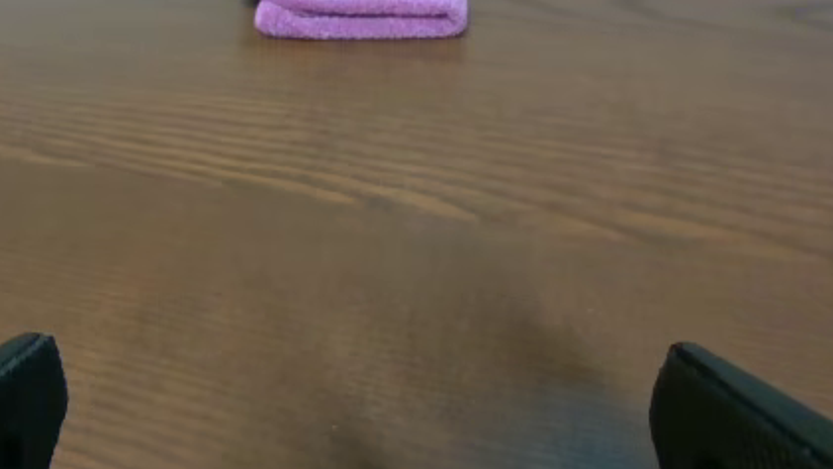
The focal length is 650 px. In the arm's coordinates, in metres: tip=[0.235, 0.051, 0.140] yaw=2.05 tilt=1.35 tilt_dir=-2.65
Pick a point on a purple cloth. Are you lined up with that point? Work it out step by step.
Purple cloth: pixel (416, 10)
Going straight down, the gripper lands: below the image
Offset right in the image ≈ 0.039 m
Offset up in the image ≈ 0.348 m
Image right, in the arm's axes = (cos(yaw), sin(yaw)) = (cos(2.05), sin(2.05)) = (-0.461, 0.887)
Image up, in the arm's axes = (-sin(yaw), cos(yaw)) = (-0.887, -0.461)
Move = offset right * image right + offset up * image up = 0.039 * (-0.461, 0.887) + 0.348 * (-0.887, -0.461) = (-0.327, -0.126) m
Goal = tip + move = (0.235, 0.051) + (-0.327, -0.126) = (-0.092, -0.075) m
Distance to move = sqrt((-0.327)^2 + (-0.126)^2) = 0.350 m
Lined up (within 0.02 m)? 0.350 >= 0.02, so no
